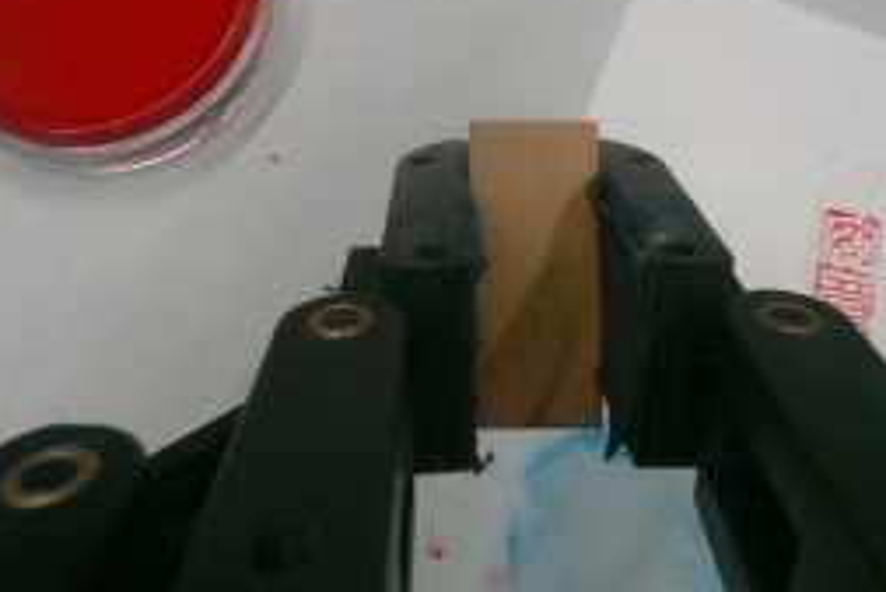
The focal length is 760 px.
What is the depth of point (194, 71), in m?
0.164
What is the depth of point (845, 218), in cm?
16.8
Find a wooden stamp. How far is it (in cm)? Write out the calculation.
Location: (537, 271)
Endpoints: (534, 124), (534, 418)
Span in pixels = 418 - 124 = 294 px
Physical span: about 3.9 cm
Depth = focal length * physical span / span in pixels = 760 * 3.9 / 294 = 10.1 cm
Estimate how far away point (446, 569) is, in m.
0.151
